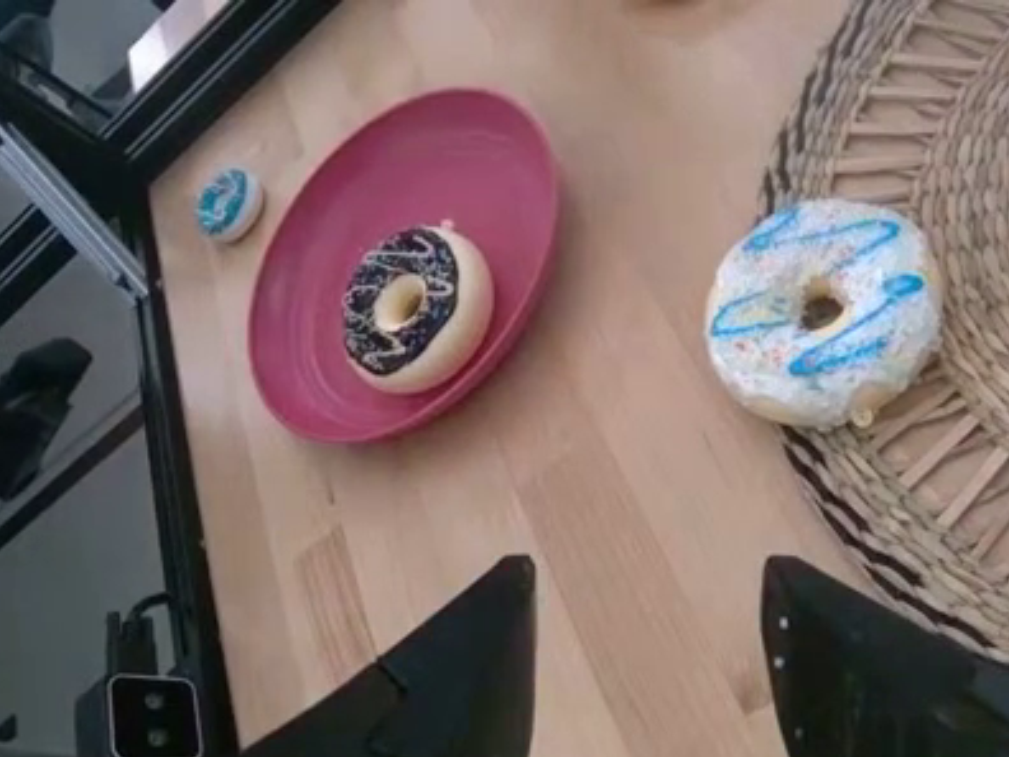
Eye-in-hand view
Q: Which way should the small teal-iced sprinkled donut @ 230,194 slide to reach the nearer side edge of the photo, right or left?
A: left
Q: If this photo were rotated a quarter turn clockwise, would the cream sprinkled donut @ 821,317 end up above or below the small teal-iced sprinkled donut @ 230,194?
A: below
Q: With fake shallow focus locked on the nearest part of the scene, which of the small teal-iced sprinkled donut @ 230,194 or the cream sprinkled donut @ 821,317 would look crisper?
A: the cream sprinkled donut
